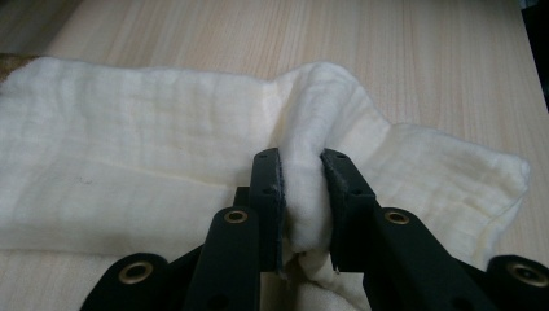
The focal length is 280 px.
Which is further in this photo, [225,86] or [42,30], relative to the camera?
[42,30]

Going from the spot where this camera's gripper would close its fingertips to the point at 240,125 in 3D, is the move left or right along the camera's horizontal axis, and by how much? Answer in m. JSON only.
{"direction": "left", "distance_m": 0.023}

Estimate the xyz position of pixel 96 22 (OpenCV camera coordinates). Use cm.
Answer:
(-9.1, -6.8, 14.2)

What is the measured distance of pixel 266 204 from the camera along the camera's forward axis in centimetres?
7.4

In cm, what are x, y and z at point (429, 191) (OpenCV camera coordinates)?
(5.7, 1.3, 10.2)

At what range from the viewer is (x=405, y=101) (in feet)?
0.464

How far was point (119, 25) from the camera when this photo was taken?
0.467 ft

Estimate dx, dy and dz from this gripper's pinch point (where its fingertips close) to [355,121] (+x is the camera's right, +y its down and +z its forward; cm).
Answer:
(2.4, -2.2, 0.3)

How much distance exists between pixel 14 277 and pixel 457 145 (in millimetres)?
168

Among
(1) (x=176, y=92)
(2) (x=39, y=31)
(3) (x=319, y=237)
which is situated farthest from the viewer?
(2) (x=39, y=31)

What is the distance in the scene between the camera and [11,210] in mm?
84

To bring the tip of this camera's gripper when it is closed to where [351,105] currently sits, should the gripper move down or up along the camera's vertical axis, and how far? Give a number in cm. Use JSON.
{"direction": "up", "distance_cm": 2.9}

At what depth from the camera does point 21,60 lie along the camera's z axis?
12.8cm

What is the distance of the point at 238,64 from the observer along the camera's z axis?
0.458 feet

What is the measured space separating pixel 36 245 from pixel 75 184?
20 millimetres

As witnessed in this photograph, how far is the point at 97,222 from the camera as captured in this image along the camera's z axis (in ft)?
0.280

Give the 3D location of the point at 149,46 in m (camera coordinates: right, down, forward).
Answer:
(-0.062, -0.055, 0.139)

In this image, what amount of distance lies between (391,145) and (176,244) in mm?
87

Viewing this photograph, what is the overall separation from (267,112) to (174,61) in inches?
2.33

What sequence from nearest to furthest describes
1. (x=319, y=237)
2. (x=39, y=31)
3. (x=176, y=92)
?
(x=319, y=237)
(x=176, y=92)
(x=39, y=31)

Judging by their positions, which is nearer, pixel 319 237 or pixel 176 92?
pixel 319 237

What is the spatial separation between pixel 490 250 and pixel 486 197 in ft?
0.062

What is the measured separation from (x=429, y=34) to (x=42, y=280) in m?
0.215

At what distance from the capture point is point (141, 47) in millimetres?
138

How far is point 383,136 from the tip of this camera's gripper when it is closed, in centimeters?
3.8

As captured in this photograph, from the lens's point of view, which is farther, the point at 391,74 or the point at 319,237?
the point at 391,74

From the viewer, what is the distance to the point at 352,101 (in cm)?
12.1
